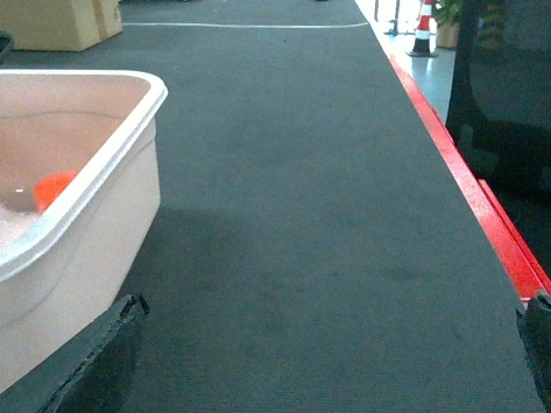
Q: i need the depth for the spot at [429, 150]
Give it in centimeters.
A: Roughly 67.3 cm from the viewpoint.
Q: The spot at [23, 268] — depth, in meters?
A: About 0.235 m from the camera.
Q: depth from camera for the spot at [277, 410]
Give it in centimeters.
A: About 32.0 cm from the camera.
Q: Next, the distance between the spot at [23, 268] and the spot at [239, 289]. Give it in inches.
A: Around 8.4 in, point to point.
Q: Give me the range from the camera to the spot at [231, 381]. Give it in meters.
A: 0.341 m.
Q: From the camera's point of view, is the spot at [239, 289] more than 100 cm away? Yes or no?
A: no
